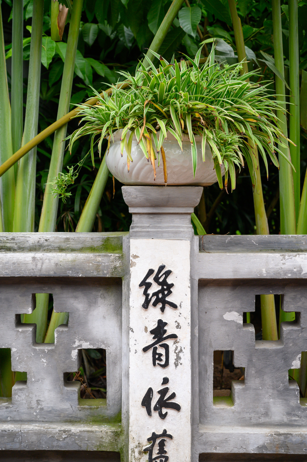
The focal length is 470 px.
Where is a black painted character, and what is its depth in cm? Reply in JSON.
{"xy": [160, 291], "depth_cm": 160.7}
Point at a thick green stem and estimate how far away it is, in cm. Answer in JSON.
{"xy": [258, 196], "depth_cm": 200.1}
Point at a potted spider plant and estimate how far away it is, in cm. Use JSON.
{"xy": [184, 123], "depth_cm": 146.1}
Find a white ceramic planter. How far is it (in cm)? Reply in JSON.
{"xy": [173, 162], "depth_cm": 149.0}
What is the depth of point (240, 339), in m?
1.74
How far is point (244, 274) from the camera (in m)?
1.67
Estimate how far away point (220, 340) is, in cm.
173.7
